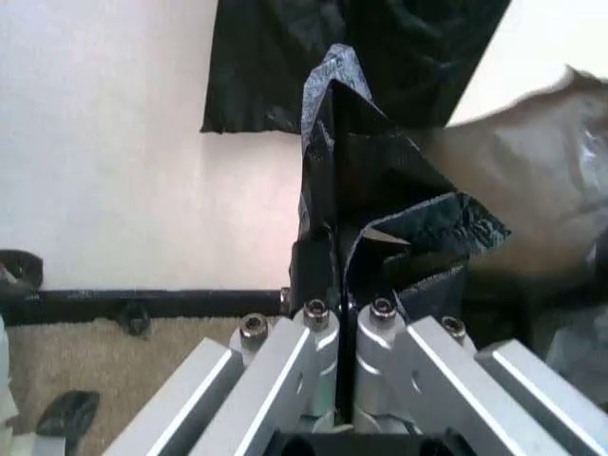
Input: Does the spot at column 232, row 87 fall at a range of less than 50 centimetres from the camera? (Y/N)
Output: Y
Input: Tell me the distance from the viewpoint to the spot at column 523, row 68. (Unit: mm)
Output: 469
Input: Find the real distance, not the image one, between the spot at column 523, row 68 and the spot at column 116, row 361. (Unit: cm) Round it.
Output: 72
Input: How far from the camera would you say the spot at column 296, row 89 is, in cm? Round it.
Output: 36
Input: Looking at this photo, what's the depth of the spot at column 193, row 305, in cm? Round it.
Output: 55
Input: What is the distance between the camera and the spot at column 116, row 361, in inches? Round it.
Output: 19
